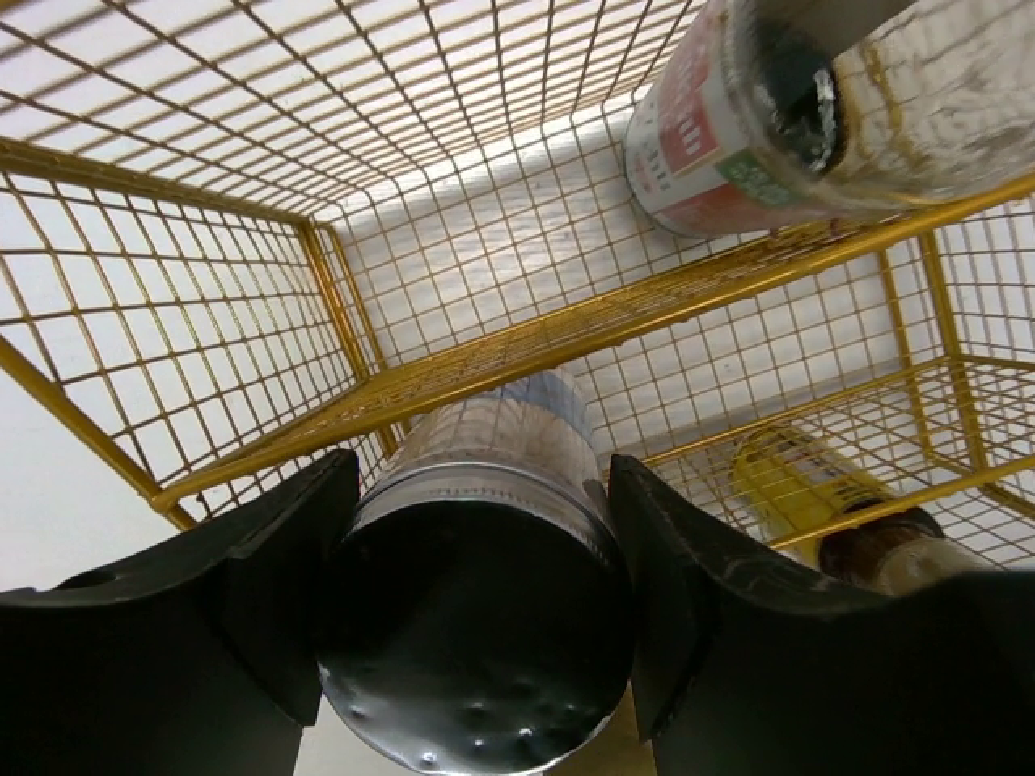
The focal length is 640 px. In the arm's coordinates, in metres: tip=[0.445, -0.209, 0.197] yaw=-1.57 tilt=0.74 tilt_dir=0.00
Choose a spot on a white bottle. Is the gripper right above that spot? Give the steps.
White bottle: at (485, 429)
Spot straight below the gripper: (482, 465)
Gap right in the image ~ 0.001 m
Gap up in the image ~ 0.011 m
Image right, in the arm's axes = (cos(yaw), sin(yaw)) = (cos(-1.57), sin(-1.57)) = (0.001, -1.000)
Image up, in the arm's axes = (-sin(yaw), cos(yaw)) = (1.000, 0.001)
Move = gap right * image right + gap up * image up = 0.001 * (0.001, -1.000) + 0.011 * (1.000, 0.001) = (0.011, -0.001) m
Goal = tip + move = (0.445, -0.209) + (0.011, -0.001) = (0.456, -0.210) m
Length of the move = sqrt(0.011**2 + (-0.001)**2) = 0.011 m
Lined up (within 0.02 m)? 0.011 < 0.02, so yes
